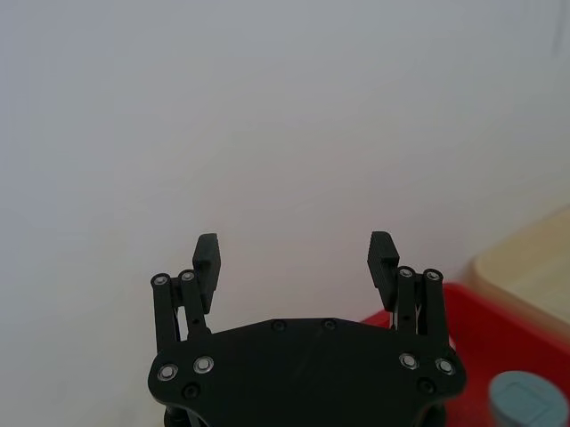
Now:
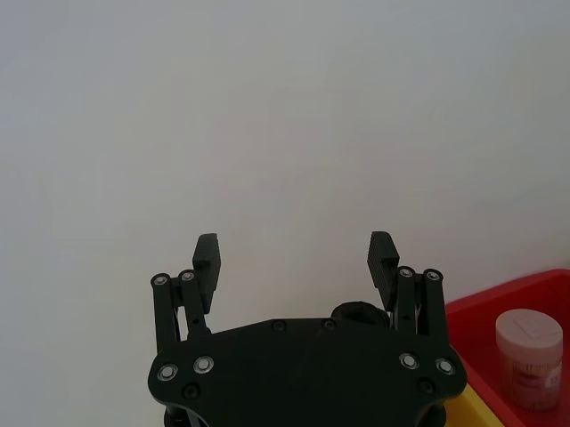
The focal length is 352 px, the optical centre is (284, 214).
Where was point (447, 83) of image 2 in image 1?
[349, 110]
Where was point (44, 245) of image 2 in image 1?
out of view
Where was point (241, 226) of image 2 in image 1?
[131, 261]
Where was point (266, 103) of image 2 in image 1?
[159, 122]
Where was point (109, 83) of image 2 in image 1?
out of view
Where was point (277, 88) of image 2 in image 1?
[172, 106]
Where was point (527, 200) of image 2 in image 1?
[421, 222]
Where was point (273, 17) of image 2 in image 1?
[167, 26]
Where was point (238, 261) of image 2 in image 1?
[127, 302]
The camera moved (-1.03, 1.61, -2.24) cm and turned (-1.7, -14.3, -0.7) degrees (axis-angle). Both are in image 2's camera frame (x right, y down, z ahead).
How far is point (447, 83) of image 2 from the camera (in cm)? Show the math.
In image 1: (349, 110)
Lens distortion: small
Without the rotation = (349, 110) rotated by (1.7, 14.3, 0.7) degrees = (449, 91)
Disparity in y = 91 - 83 = 8 px, too small to triangulate
Depth by eye ≈ 32.4 cm
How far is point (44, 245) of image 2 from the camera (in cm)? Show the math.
In image 1: out of view, so can't triangulate
Depth by eye ≈ 27.3 cm
